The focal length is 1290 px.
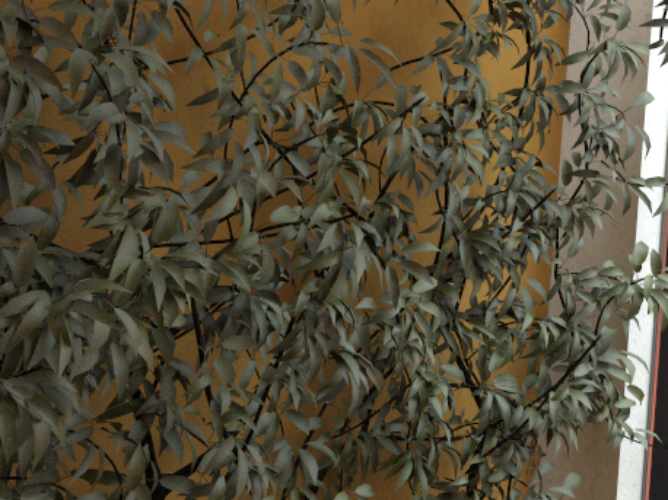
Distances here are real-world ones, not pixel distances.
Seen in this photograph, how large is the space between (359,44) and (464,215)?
1.72 ft

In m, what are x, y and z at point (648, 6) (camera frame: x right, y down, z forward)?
(0.79, -0.61, 3.17)

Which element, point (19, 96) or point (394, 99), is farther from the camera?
point (394, 99)

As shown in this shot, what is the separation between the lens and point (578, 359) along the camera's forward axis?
108 inches

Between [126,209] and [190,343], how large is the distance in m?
0.71

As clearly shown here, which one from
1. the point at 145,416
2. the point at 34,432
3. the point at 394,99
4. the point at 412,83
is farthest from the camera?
the point at 412,83

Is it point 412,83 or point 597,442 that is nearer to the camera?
point 412,83

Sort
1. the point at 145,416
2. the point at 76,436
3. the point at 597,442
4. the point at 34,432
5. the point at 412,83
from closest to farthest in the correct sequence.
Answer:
the point at 34,432
the point at 76,436
the point at 145,416
the point at 412,83
the point at 597,442

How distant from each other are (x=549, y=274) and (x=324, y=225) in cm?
134

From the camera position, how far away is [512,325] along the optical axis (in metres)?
3.23

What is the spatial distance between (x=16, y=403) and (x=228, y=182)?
0.45m

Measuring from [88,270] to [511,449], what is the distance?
3.74ft

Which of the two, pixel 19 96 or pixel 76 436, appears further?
pixel 76 436

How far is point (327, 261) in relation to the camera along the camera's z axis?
6.76 feet

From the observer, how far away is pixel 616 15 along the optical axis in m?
2.94

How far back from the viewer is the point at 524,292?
285 cm

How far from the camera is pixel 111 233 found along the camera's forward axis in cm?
224

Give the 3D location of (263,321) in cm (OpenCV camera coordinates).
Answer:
(-12, 12, 219)

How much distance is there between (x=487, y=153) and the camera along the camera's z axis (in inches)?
103

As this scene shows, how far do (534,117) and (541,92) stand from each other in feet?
0.88

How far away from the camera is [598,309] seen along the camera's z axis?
2.93 metres

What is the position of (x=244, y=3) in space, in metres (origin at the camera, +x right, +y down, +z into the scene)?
(-0.16, -0.43, 2.29)

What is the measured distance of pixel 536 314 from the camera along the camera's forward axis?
3299 millimetres
